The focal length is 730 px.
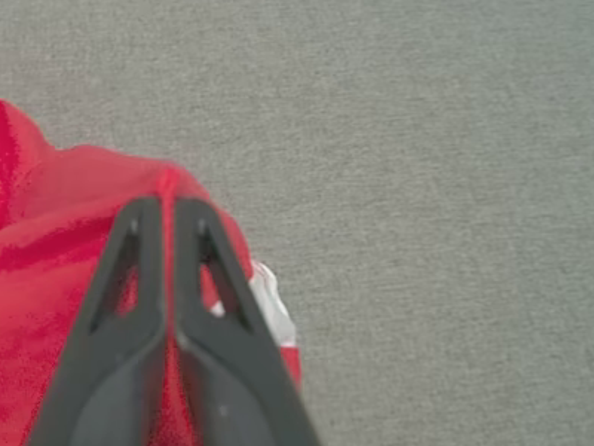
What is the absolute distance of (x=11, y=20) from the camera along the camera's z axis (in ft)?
1.142

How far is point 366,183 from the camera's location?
0.335m

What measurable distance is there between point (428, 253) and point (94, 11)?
201 millimetres

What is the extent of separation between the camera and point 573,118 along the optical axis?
0.372 metres

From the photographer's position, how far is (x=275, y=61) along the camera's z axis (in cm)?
36.0

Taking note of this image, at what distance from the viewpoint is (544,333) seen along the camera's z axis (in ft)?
1.059

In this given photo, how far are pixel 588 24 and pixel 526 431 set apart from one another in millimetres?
221

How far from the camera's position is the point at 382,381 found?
303 mm

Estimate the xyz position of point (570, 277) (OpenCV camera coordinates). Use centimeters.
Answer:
(11.2, 2.1, 33.5)

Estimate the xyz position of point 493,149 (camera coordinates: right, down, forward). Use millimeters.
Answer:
(88, -35, 355)

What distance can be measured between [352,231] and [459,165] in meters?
0.063

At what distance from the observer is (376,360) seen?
30.5 cm

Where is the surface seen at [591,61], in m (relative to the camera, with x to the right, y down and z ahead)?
(0.148, -0.083, 0.393)

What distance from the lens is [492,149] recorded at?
0.355 meters

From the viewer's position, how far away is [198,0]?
14.70 inches

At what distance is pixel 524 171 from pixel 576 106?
0.170 ft
